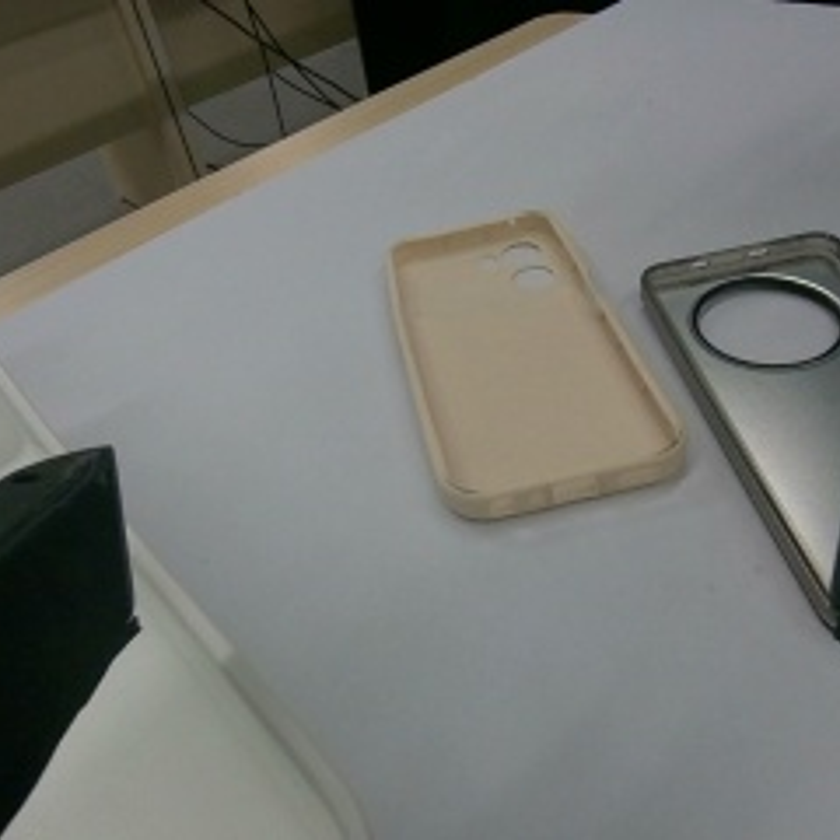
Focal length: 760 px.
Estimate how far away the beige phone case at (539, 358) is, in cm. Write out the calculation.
Real size: about 8.3 cm
Edge pixels: (415, 390), (626, 337)
Apparent size = sqrt((626 - 415)^2 + (390 - 337)^2) = 218 px
Depth = focal length * real size / apparent size = 760 * 8.3 / 218 = 28.9 cm
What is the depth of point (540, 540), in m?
0.231
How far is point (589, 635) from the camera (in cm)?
20.6
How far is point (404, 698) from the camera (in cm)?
20.0
